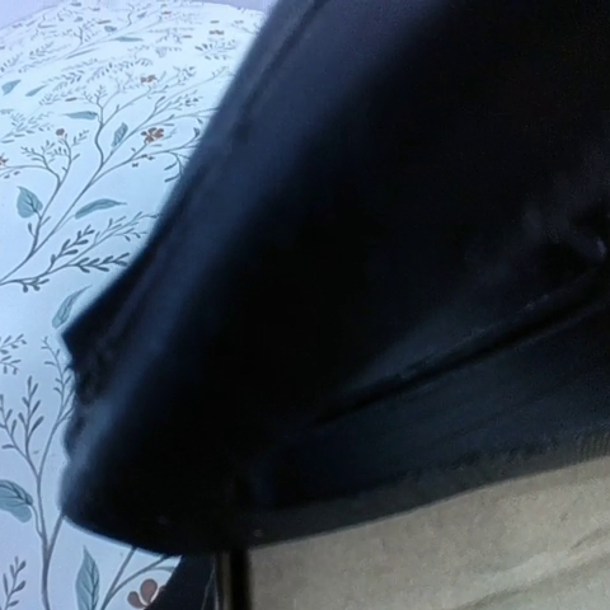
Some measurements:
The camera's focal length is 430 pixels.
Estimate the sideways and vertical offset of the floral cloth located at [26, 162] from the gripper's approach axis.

15.7 cm left, then 6.7 cm up

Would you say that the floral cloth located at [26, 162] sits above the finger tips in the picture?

yes

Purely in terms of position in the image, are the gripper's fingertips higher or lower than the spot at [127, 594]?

higher

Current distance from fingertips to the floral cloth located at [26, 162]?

25.4 cm

